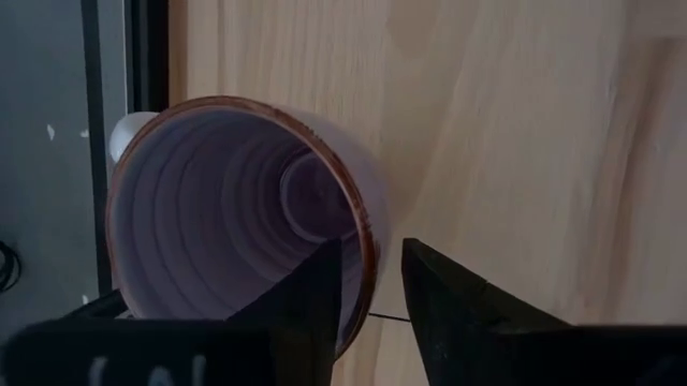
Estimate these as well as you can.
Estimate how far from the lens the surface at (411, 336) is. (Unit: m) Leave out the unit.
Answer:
0.234
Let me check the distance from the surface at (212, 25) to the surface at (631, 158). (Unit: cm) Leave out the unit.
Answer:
27.0
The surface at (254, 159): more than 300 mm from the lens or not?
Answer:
no
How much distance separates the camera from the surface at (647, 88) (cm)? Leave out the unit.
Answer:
18.2
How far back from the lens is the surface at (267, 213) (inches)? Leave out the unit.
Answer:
6.9
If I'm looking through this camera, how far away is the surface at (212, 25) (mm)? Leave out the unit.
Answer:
235
